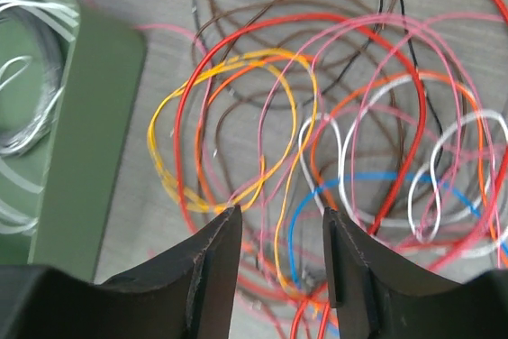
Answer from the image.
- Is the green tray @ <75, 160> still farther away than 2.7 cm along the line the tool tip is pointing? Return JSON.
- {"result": true}
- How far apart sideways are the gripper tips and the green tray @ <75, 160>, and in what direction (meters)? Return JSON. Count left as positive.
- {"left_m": 0.126}
